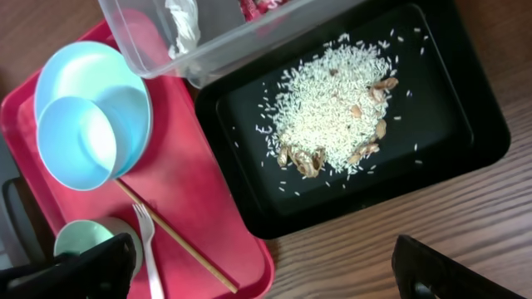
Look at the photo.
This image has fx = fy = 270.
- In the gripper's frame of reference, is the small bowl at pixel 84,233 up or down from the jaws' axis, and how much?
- Down by 19.4 cm
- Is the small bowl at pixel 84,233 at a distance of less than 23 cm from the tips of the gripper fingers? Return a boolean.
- False
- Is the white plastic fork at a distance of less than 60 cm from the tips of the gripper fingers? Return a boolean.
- True
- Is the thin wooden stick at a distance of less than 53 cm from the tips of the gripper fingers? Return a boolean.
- True
